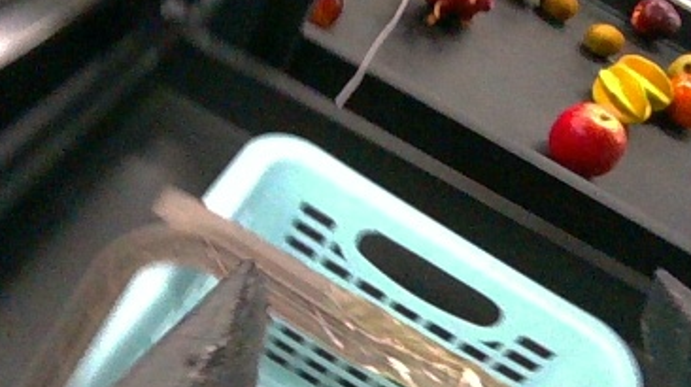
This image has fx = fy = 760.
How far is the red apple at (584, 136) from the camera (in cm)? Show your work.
Real size ≈ 9.7 cm
Edges: (556, 119), (620, 159)
Size in pixels = √((620 − 556)² + (159 − 119)²) = 75 px
Depth = focal length × real size ÷ size in pixels = 760 × 9.7 ÷ 75 = 98.3 cm
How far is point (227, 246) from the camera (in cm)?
25.9
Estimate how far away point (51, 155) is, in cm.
58.7
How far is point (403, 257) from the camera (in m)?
0.51
